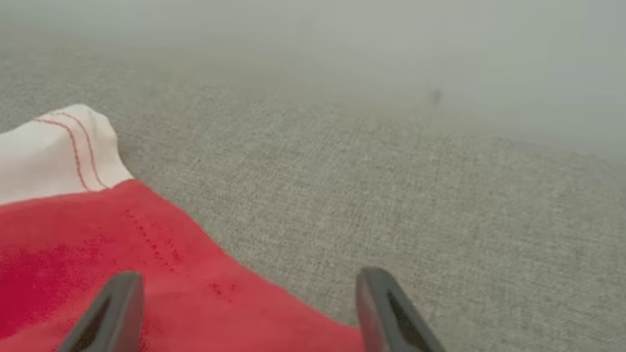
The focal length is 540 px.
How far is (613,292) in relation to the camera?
149 mm

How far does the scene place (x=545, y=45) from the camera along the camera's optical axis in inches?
10.56

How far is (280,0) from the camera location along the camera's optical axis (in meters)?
0.28

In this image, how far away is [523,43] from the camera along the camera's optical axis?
10.63 inches

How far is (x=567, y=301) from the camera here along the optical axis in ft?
0.48

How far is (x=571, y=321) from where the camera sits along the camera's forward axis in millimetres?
141

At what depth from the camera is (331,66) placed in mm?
303

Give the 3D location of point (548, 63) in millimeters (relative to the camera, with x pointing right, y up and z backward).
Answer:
(112, 53, -273)

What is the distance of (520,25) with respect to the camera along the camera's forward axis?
26.5 cm

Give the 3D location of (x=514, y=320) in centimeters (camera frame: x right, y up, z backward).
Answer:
(5.1, -3.7, -13.9)

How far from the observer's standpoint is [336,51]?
0.30 meters

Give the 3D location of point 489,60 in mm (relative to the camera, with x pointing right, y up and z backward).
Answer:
(86, 56, -280)
